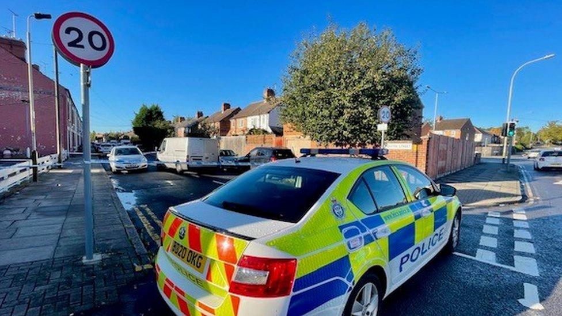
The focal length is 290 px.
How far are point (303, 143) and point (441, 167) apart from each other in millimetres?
8948

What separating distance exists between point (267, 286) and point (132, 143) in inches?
2037

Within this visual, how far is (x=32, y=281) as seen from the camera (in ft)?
10.5

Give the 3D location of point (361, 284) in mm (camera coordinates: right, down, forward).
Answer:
(634, 1000, 2289)

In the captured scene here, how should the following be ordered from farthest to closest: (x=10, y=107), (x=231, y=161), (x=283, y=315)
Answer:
(x=10, y=107)
(x=231, y=161)
(x=283, y=315)

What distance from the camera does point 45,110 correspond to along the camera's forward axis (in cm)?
2572

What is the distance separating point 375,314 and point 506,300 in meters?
1.87

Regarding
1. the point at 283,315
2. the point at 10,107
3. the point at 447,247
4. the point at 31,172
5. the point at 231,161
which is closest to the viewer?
the point at 283,315

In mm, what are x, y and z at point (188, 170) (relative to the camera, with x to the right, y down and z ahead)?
(-5065, 663, 15891)

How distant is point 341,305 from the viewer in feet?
6.79

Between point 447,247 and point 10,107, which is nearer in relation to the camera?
point 447,247

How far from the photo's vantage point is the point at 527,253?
4.68 meters

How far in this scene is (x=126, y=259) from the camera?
3812 mm

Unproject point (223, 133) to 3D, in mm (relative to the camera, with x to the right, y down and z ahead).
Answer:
(-10016, -4329, 50688)

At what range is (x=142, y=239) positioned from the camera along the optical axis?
15.6ft

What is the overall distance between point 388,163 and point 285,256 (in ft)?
6.58

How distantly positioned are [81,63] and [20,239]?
3070 mm

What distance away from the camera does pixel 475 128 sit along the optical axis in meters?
78.2

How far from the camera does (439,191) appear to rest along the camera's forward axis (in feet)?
13.2

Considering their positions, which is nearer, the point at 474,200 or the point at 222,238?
the point at 222,238

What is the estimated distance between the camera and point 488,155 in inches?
1852

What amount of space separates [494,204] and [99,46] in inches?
407
